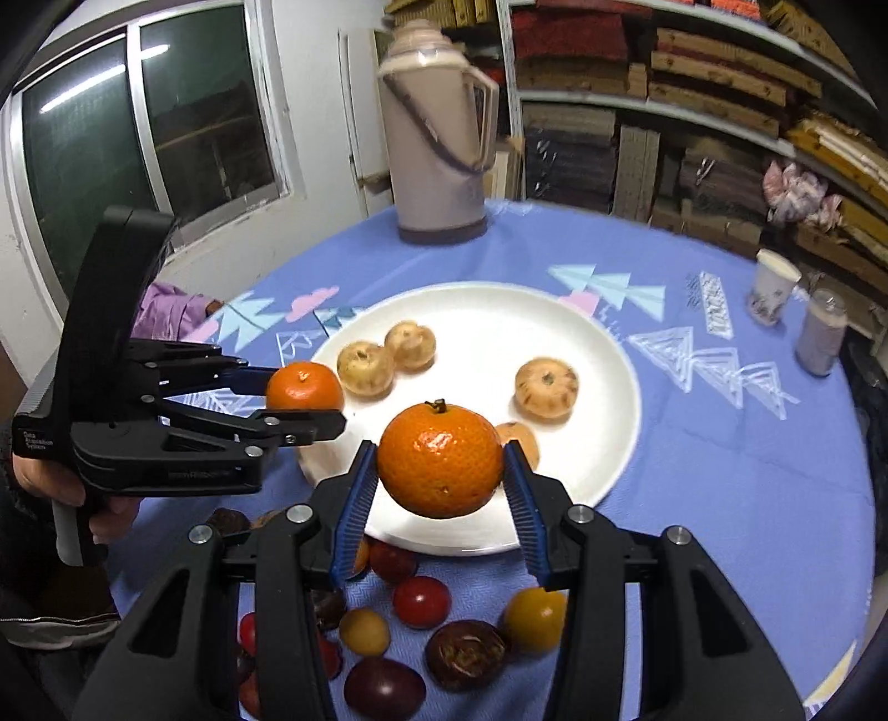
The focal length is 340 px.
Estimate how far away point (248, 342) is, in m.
0.380
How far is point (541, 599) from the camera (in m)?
0.129
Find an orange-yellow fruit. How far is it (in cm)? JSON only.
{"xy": [439, 459], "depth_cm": 10.5}
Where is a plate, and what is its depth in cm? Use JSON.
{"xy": [488, 329], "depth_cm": 32.1}
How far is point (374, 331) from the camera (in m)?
0.318
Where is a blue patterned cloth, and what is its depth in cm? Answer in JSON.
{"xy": [716, 454], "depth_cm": 19.4}
